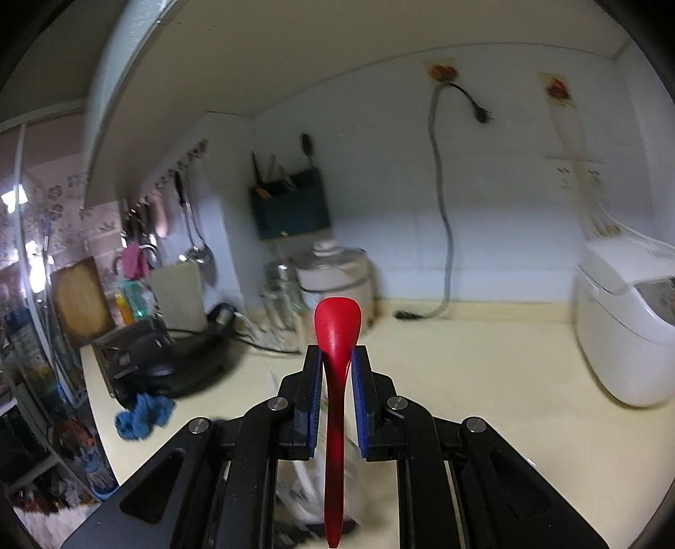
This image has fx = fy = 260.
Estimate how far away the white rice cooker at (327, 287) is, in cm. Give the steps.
Physical size ≈ 16.5 cm
Opposite edges: (300, 292), (371, 281)
Apparent size = sqrt((371 - 300)^2 + (292 - 281)^2) = 72 px
Distance = focal length * physical size / apparent size = 260 * 16.5 / 72 = 59.6 cm
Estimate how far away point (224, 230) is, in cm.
67.6
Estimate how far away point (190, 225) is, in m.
0.763
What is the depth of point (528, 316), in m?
0.490
